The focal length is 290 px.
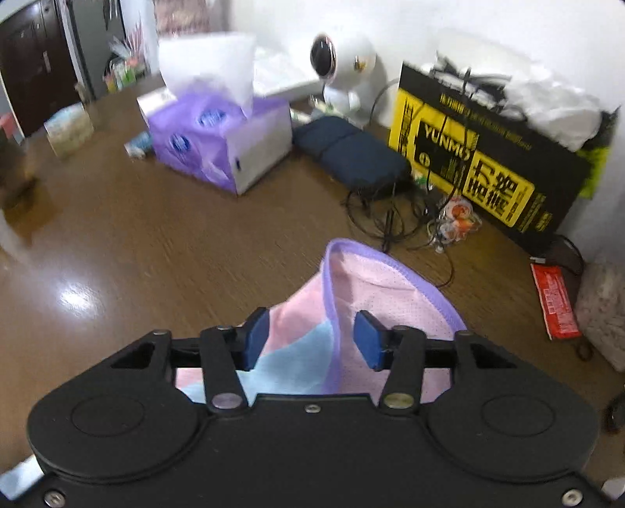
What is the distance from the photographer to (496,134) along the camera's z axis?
0.581 feet

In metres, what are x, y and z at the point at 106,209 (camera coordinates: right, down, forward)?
(-0.231, -0.042, 0.261)

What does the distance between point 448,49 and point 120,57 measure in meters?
2.171

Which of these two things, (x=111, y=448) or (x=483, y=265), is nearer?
(x=111, y=448)

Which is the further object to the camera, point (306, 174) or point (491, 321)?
point (306, 174)

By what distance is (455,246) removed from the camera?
224 millimetres

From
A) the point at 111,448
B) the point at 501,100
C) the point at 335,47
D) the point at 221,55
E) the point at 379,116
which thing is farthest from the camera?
the point at 379,116

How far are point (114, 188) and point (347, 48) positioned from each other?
12.40 inches

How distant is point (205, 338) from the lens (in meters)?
0.083

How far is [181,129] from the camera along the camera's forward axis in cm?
23.6

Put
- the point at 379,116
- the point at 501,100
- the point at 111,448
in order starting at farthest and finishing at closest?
the point at 379,116 → the point at 501,100 → the point at 111,448

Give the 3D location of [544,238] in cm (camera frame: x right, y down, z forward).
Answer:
(20.1, -0.8, 19.7)

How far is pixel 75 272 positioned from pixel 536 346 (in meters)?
0.402

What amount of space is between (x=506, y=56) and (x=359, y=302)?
259 mm

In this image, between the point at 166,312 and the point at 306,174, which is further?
the point at 306,174

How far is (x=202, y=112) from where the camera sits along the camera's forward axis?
231mm

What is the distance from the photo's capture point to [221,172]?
0.808 ft

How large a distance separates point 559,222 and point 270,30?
536mm

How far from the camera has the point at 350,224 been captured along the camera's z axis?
24.0cm

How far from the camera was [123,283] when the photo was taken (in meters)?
0.203

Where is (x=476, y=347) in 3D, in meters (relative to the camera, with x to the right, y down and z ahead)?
(0.050, 0.031, 0.076)

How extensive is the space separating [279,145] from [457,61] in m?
0.201

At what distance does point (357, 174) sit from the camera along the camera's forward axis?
0.818ft
